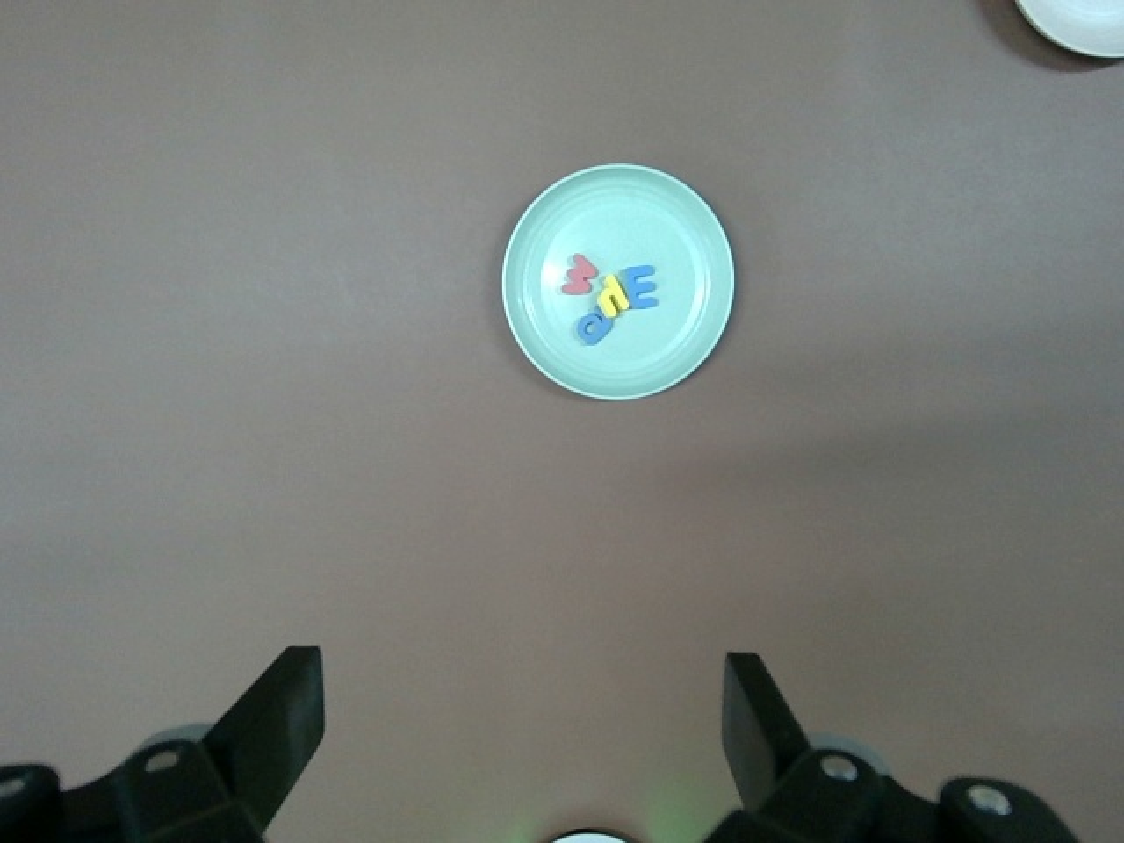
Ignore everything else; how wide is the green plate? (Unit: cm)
Around 19.8 cm, I'd say.
